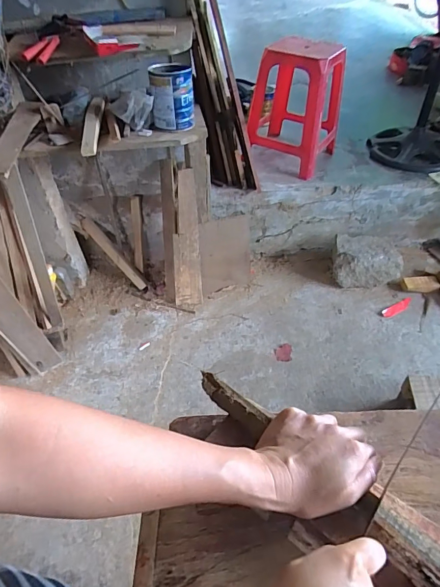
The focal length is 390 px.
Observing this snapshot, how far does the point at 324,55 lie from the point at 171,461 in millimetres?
1714

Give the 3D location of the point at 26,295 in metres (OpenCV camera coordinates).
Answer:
(-0.766, 0.007, 1.554)

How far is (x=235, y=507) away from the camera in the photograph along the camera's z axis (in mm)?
393

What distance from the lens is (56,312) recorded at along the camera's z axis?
157.1 centimetres

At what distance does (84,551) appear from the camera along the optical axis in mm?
1091

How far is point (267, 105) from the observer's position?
77.95 inches

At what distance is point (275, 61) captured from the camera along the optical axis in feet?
5.115

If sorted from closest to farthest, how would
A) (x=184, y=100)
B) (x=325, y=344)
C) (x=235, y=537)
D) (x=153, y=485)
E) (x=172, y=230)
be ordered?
(x=153, y=485) → (x=235, y=537) → (x=184, y=100) → (x=325, y=344) → (x=172, y=230)

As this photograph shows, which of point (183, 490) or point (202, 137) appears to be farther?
point (202, 137)

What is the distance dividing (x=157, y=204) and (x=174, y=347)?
622 millimetres

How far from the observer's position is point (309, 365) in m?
1.485

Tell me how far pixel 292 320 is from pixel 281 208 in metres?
0.492

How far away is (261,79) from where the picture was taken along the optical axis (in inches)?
61.84

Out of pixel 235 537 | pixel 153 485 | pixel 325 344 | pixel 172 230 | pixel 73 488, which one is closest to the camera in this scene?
pixel 73 488

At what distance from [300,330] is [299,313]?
8.7 cm

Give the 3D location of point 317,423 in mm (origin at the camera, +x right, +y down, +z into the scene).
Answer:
(93, 124, 375)

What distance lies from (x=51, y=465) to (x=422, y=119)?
7.005ft

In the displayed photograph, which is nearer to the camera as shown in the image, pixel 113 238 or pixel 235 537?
pixel 235 537

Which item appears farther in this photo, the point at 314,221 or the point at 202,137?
the point at 314,221

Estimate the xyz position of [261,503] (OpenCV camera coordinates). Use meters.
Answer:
(0.033, 0.168, 0.314)

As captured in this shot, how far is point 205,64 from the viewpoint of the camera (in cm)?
154.7

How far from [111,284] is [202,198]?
592 mm

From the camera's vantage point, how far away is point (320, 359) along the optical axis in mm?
1499
